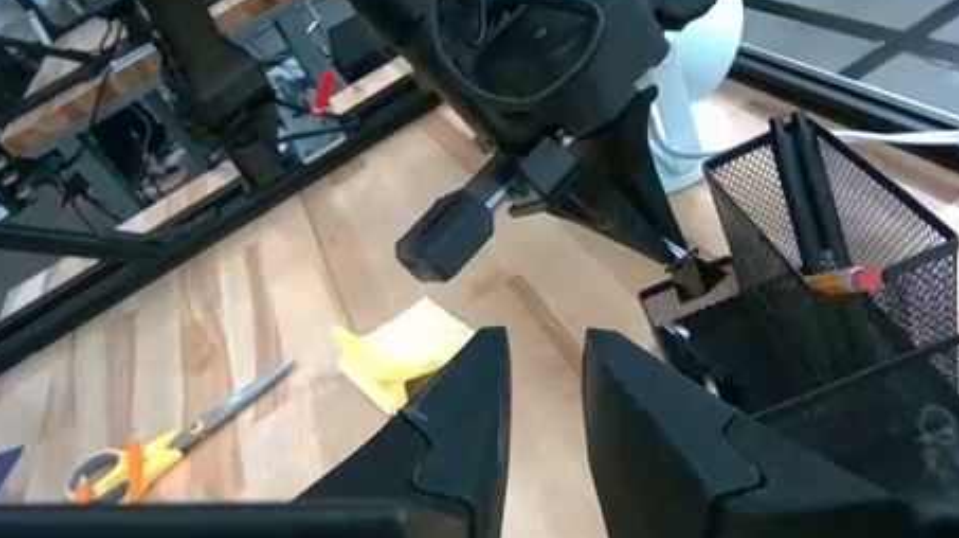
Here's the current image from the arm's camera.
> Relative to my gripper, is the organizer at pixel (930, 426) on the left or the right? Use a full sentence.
To reach the organizer at pixel (930, 426), the hand has to go right.
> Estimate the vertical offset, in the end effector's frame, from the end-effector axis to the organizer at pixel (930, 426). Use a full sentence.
In the gripper's frame, the organizer at pixel (930, 426)'s up/down displacement from the approach line is 117 mm down.
